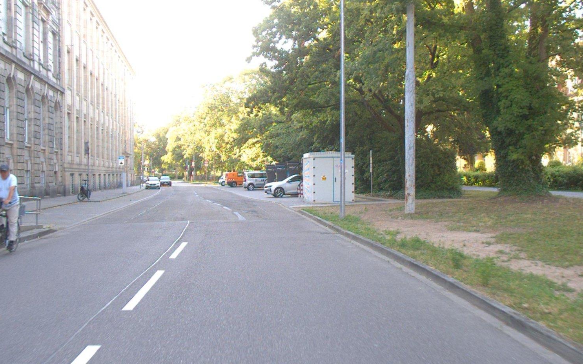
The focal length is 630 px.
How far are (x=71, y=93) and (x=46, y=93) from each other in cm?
829

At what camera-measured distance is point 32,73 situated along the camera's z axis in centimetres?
3349

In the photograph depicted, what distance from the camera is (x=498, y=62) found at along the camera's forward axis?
21941 millimetres

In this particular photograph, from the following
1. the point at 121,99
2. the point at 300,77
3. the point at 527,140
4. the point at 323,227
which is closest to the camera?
the point at 323,227

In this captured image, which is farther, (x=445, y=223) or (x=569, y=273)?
(x=445, y=223)

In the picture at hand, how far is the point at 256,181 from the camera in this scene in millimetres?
64393

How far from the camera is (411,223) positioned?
17.9 m

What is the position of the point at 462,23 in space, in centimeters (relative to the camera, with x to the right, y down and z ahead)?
(585, -517, 2180)

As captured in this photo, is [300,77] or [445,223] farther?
[300,77]

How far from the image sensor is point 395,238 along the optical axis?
1374cm

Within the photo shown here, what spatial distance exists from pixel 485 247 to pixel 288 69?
22.2 meters

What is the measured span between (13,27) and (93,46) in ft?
80.7

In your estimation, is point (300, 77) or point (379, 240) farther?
point (300, 77)

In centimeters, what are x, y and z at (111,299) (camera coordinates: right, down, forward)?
(-219, 136, 766)

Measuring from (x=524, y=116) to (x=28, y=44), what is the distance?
26.2m

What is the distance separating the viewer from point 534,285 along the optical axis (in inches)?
311

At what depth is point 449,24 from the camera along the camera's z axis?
21949mm

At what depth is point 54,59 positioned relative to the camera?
136 feet

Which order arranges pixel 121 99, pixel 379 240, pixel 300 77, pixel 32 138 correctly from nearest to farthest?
pixel 379 240, pixel 300 77, pixel 32 138, pixel 121 99

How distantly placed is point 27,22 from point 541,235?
99.6 ft

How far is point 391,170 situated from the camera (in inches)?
1436

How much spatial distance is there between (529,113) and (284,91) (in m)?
15.1

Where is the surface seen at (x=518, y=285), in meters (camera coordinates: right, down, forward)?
(2.84, 1.23, 8.07)
